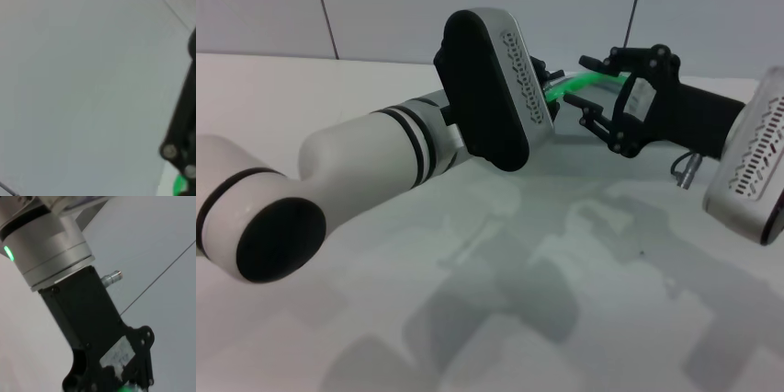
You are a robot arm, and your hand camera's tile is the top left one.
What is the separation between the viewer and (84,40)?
1.663ft

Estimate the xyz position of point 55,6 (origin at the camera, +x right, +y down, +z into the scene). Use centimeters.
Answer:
(-4.8, -10.4, 48.9)

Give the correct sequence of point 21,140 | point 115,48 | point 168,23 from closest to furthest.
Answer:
point 21,140 < point 115,48 < point 168,23

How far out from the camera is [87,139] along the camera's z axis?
471 mm

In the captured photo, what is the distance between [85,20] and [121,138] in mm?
148

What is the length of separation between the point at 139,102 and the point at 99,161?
4.27 inches

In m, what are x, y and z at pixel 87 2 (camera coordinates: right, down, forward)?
(-0.013, -0.116, 0.525)

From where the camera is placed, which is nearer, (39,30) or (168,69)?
(39,30)

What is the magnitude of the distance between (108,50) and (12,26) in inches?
5.32

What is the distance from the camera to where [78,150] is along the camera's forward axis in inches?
18.08

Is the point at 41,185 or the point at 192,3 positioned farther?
the point at 192,3

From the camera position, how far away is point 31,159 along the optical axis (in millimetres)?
417

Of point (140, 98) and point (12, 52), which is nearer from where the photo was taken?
point (12, 52)

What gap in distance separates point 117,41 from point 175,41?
124mm

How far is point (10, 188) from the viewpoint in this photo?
0.393m

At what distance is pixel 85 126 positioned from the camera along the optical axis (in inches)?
18.69

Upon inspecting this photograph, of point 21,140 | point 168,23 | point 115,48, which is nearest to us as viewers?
point 21,140

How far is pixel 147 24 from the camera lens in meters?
0.593

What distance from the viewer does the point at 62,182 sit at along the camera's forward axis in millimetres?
434

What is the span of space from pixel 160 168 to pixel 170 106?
92 millimetres

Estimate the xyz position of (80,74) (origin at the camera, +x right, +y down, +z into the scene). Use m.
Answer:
(-0.020, -0.027, 0.488)

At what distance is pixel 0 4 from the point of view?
17.30 inches

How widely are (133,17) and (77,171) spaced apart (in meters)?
0.232
